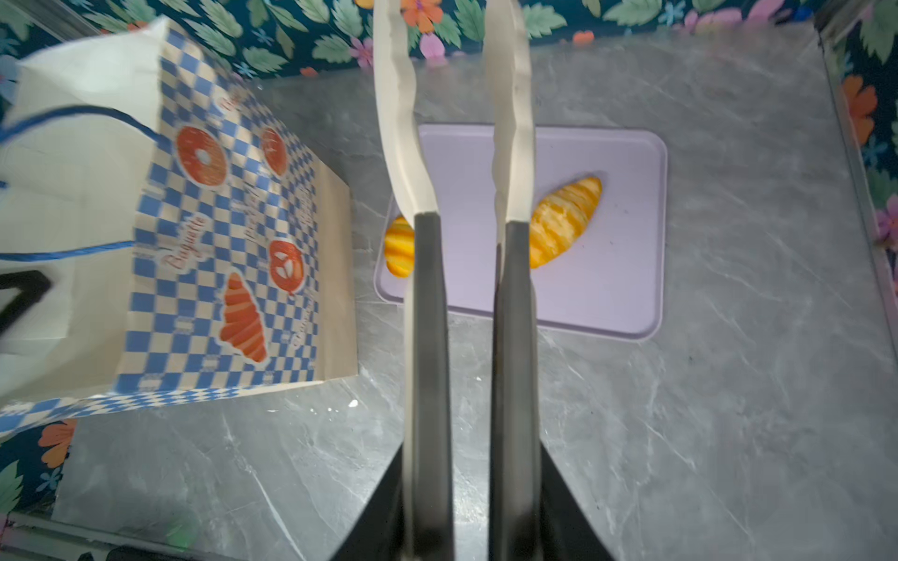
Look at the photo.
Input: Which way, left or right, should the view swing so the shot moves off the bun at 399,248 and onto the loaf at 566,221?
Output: Right
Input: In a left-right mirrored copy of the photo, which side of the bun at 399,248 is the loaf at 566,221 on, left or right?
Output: Left
